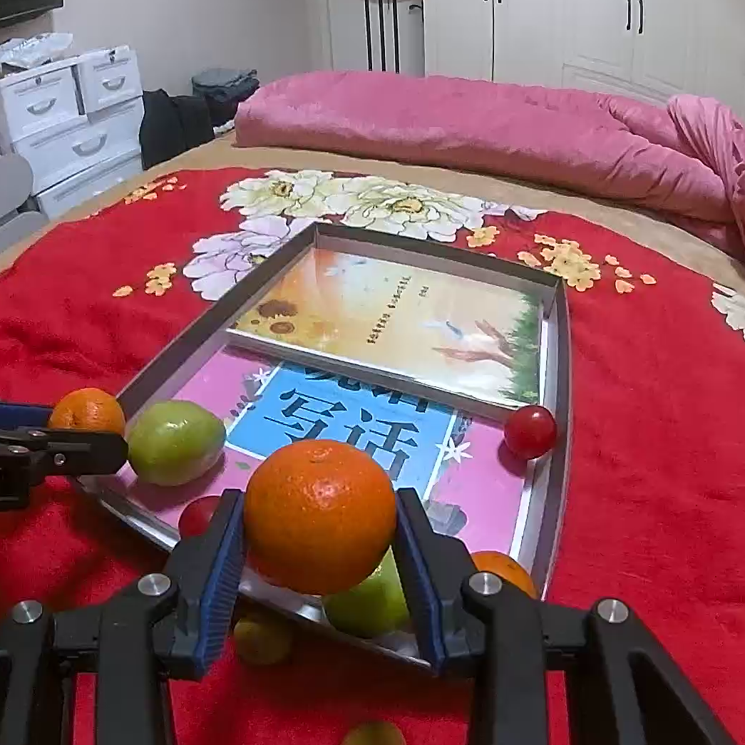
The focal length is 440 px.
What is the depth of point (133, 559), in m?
0.187
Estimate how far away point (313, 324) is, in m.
0.299
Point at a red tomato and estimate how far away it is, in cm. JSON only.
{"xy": [530, 428], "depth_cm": 21.0}
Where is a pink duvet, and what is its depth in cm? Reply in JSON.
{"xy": [645, 163], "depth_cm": 47.9}
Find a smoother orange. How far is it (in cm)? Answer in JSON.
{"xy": [320, 507], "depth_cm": 9.9}
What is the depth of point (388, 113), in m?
0.647
